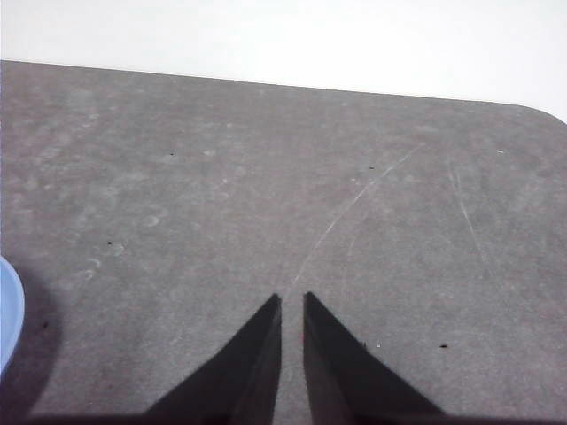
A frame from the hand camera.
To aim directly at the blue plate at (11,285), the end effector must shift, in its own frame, down.
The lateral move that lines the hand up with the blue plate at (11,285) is 0.166 m to the left.
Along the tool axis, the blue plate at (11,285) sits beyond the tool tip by 0.101 m.
